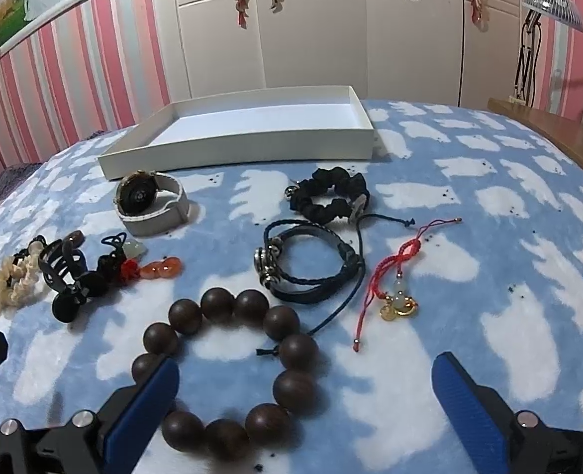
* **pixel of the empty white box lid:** <243, 137>
